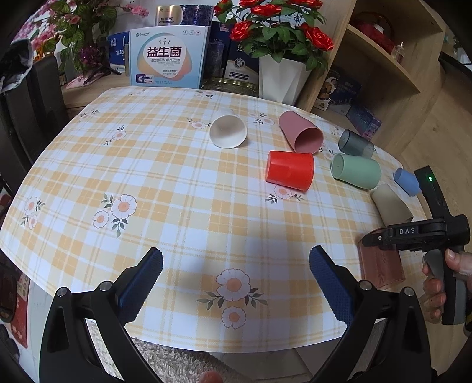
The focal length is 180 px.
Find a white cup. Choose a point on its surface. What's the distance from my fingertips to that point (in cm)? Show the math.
Where the fingertips would meet: at (234, 243), depth ≈ 13.1 cm
White cup: at (228, 131), depth ≈ 31.1 cm
Ahead = object depth - fingertip depth = 31.1 - 13.1 = 18.0 cm
Right of the fingertips ≈ -1.2 cm
Down from the fingertips ≈ -15.0 cm
Straight-line distance = sqrt(ahead^2 + right^2 + down^2) = sqrt(18.0^2 + (-1.2)^2 + (-15.0)^2) = 23.5 cm
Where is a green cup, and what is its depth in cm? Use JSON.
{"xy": [355, 171], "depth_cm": 31.0}
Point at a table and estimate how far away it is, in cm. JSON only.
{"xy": [183, 206], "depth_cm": 23.6}
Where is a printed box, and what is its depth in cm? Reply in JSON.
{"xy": [168, 56], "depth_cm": 43.7}
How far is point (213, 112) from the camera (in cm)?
40.4
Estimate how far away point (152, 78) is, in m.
0.50
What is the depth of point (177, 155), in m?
0.29
